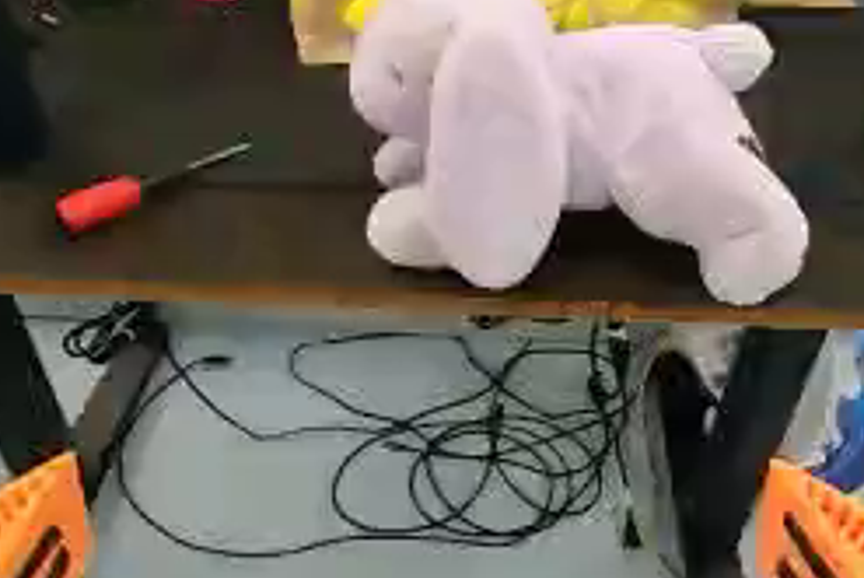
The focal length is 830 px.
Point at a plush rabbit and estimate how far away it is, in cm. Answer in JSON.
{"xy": [512, 124], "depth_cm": 47.5}
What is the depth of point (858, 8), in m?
0.93
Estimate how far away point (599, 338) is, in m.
1.38
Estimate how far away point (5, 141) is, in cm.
65.5
